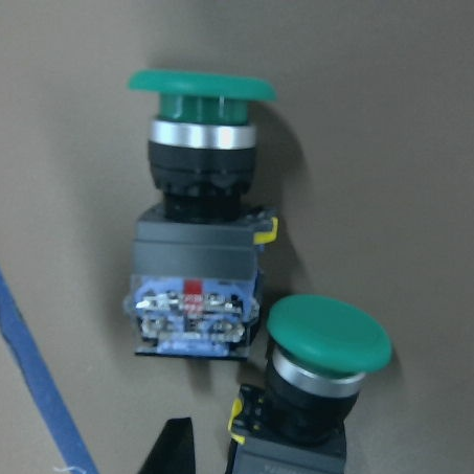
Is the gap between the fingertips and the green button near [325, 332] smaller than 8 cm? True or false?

true

